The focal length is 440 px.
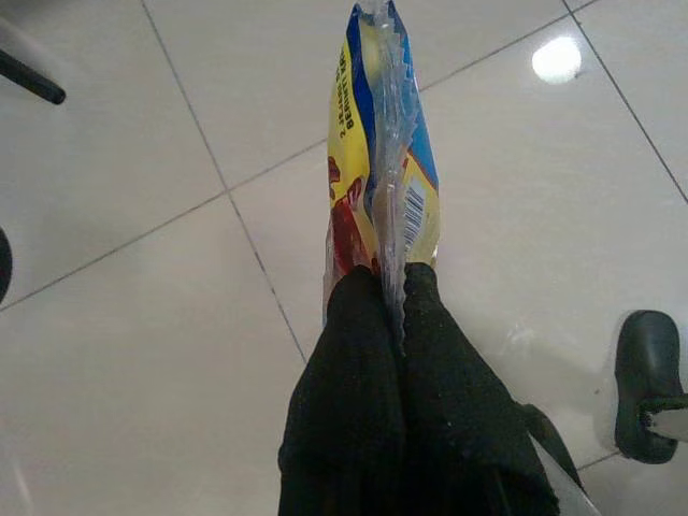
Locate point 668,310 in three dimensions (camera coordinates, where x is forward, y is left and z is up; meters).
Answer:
(0.562, -0.416, -0.066)

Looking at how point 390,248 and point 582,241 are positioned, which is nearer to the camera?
point 390,248

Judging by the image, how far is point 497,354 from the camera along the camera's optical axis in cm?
58.6

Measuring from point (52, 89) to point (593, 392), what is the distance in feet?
3.103

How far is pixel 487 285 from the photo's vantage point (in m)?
0.594

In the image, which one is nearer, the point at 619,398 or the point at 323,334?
the point at 323,334

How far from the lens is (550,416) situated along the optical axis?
57.2cm

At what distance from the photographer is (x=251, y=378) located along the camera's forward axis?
62.9cm

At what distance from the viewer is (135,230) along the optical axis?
2.250ft

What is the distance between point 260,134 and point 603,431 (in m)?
0.623

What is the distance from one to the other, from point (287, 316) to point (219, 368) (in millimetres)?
128

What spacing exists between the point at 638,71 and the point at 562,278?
301 mm

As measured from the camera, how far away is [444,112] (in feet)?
2.039

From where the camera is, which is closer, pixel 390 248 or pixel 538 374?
pixel 390 248

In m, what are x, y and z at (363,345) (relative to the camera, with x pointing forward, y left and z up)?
(0.067, -0.003, -0.013)

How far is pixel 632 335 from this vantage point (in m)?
0.560

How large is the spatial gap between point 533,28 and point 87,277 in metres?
0.770

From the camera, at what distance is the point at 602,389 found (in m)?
0.559

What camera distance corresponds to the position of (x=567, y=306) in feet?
1.889

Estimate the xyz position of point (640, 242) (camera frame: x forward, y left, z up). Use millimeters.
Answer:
(575, -388, 22)

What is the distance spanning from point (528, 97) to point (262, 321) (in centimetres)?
49.3
